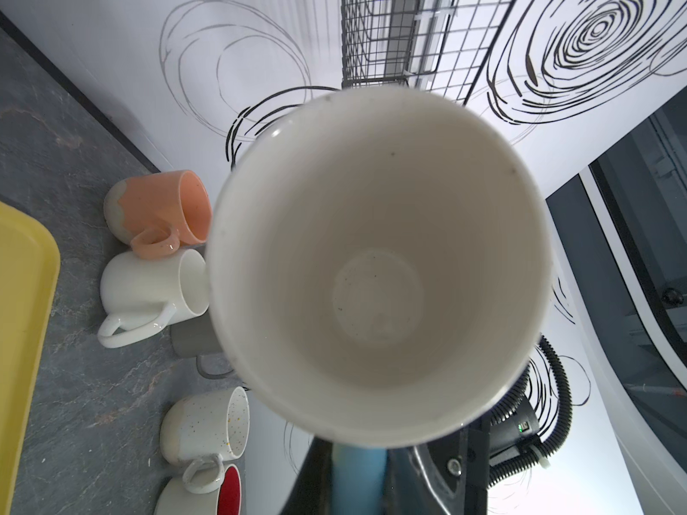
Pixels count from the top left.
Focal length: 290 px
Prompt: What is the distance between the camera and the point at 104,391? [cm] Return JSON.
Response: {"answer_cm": 32.3}

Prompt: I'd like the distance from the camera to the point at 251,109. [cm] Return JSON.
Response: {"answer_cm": 45.1}

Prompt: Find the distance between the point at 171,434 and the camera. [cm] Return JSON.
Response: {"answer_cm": 39.1}

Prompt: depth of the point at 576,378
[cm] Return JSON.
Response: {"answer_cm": 75.3}

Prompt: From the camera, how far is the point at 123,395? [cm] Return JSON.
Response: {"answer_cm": 34.8}

